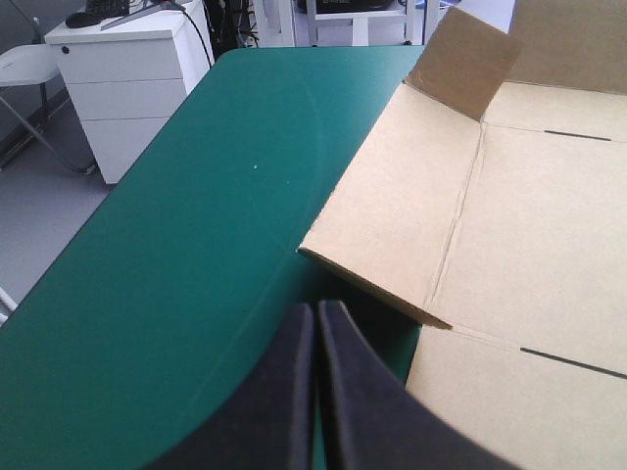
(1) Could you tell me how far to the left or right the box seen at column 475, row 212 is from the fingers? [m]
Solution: right 0.141 m
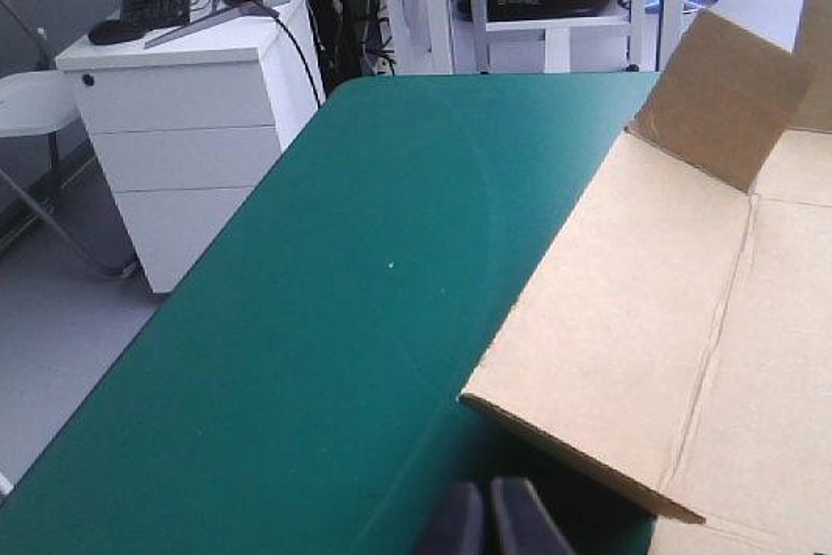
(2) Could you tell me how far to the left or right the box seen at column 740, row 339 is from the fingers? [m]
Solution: right 0.140 m
